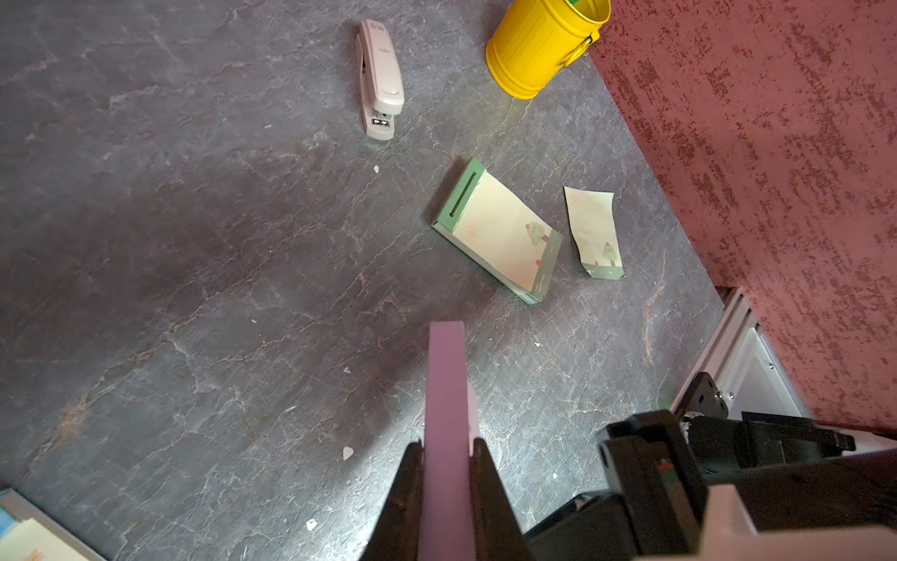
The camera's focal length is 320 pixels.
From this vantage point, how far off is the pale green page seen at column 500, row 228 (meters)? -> around 0.348 m
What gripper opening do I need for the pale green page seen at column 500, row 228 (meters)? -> around 0.104 m
